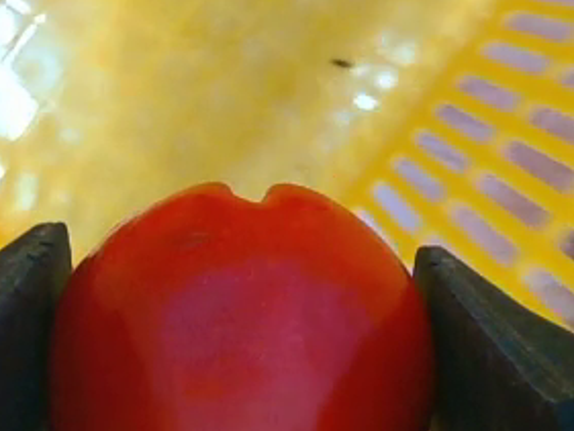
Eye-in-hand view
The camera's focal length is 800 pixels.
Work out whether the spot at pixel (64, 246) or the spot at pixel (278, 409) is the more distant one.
the spot at pixel (64, 246)
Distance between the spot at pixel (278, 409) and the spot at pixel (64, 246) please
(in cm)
5.6 centimetres
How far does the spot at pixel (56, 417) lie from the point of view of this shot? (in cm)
11.6 centimetres
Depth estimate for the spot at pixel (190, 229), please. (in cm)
11.2 centimetres
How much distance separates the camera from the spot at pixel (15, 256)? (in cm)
12.2 centimetres
